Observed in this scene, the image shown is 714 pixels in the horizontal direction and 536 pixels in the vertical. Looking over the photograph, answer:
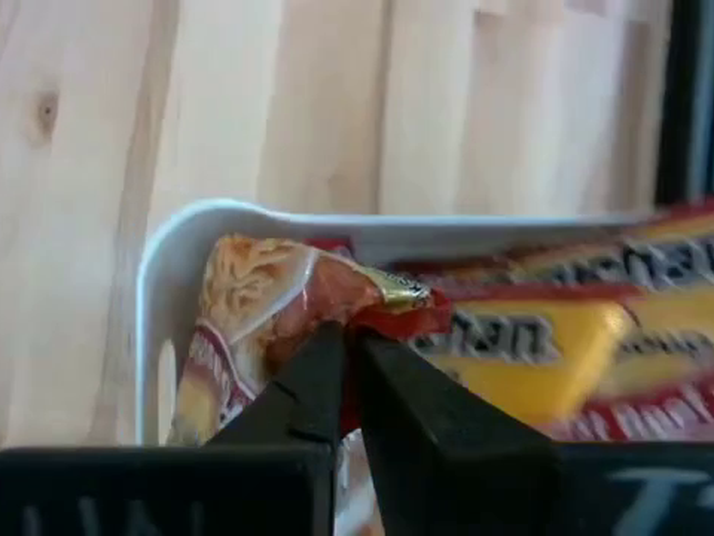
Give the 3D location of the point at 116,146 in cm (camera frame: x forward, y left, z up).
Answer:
(19.7, 10.3, 5.2)

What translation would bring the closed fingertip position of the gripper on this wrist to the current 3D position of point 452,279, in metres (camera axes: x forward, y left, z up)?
(0.065, -0.033, 0.014)

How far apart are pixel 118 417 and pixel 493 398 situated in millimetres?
153

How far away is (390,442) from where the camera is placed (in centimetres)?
7.6

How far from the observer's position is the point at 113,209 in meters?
0.196

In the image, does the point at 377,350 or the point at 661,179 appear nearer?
the point at 377,350

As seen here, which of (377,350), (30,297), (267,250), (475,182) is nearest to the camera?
(377,350)

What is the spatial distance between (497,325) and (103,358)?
0.515 feet

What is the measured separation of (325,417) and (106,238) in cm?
16.9

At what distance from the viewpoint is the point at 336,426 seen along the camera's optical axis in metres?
0.065

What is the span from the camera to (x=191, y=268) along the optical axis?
13.8 cm

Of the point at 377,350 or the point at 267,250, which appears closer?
the point at 377,350

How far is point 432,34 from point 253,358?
181 mm

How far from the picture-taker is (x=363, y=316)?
0.105 m

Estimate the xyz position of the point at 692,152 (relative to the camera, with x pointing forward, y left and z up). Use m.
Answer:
(0.231, -0.150, 0.052)

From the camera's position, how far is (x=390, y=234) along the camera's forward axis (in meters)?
0.167

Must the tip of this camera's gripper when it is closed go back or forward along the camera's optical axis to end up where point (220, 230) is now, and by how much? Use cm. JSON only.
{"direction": "forward", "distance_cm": 2.5}

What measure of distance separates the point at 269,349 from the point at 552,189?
176 millimetres

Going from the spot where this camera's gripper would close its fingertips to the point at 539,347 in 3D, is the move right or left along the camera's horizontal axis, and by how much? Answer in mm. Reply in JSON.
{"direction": "right", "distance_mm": 48}

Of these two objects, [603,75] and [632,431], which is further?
[603,75]

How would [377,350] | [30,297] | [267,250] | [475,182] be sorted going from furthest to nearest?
[475,182], [30,297], [267,250], [377,350]

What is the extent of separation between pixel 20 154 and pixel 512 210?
0.218 m

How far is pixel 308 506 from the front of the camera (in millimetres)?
35

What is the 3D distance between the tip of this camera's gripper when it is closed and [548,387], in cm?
5.3

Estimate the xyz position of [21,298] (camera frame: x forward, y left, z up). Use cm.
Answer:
(18.8, 14.0, -1.3)

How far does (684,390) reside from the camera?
0.136m

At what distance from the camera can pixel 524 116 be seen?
23.4cm
